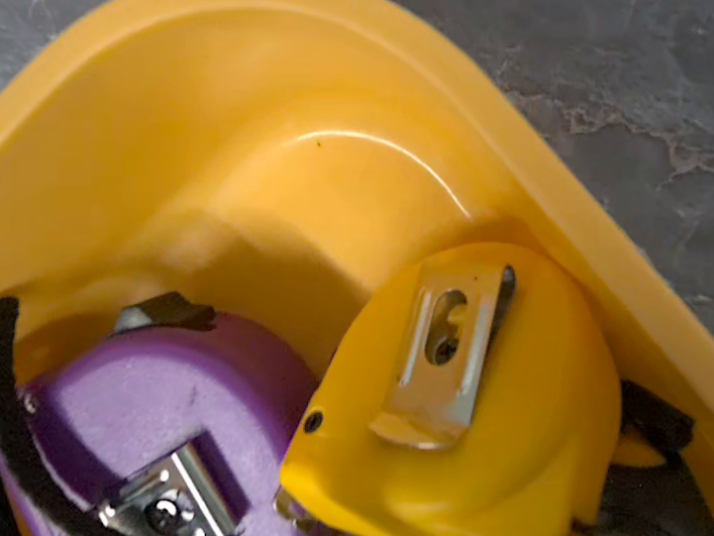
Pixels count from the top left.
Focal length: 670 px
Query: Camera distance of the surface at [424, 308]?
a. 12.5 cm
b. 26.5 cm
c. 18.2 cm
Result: a
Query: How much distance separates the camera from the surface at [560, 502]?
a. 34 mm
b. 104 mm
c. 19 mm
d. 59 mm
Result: b
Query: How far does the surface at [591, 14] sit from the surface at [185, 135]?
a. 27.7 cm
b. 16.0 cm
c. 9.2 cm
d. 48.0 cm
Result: c
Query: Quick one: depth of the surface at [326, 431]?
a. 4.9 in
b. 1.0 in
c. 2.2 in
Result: a
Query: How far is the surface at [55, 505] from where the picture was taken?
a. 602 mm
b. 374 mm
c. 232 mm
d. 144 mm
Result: d
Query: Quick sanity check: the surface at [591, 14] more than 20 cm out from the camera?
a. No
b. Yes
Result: a
